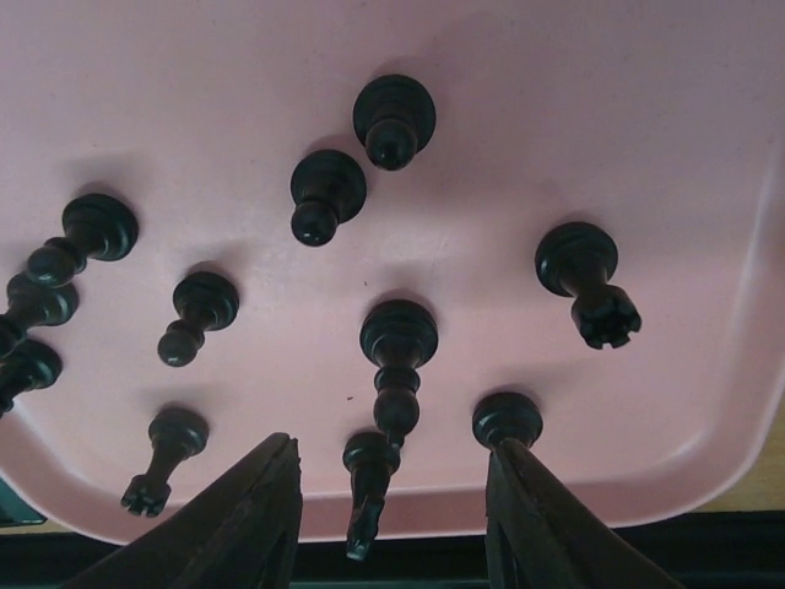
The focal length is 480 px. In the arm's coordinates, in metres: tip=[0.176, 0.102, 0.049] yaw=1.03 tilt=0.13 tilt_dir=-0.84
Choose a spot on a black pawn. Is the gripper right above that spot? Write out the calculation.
Black pawn: at (99, 226)
Spot straight below the gripper: (399, 442)
Error right in the picture ≈ -0.067 m
Error up in the picture ≈ 0.037 m
Picture right, in the arm's axes = (cos(yaw), sin(yaw)) = (cos(1.03), sin(1.03)) = (0.515, 0.857)
Picture up, in the arm's axes = (-sin(yaw), cos(yaw)) = (-0.857, 0.515)
Move = error right × picture right + error up × picture up = -0.067 × (0.515, 0.857) + 0.037 × (-0.857, 0.515) = (-0.066, -0.038) m
Goal = tip + move = (0.176, 0.102) + (-0.066, -0.038) = (0.110, 0.064) m
Length of the move = √((-0.066)² + (-0.038)²) = 0.076 m
Lined up (within 0.02 m)? 0.076 ≥ 0.02, so no
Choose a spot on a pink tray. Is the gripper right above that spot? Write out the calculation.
Pink tray: at (628, 117)
Spot straight below the gripper: (399, 442)
Error right in the picture ≈ 0.043 m
Error up in the picture ≈ 0.058 m
Picture right, in the arm's axes = (cos(yaw), sin(yaw)) = (cos(1.03), sin(1.03)) = (0.515, 0.857)
Picture up, in the arm's axes = (-sin(yaw), cos(yaw)) = (-0.857, 0.515)
Move = error right × picture right + error up × picture up = 0.043 × (0.515, 0.857) + 0.058 × (-0.857, 0.515) = (-0.028, 0.067) m
Goal = tip + move = (0.176, 0.102) + (-0.028, 0.067) = (0.148, 0.169) m
Length of the move = √((-0.028)² + 0.067²) = 0.073 m
Lined up (within 0.02 m)? 0.073 ≥ 0.02, so no
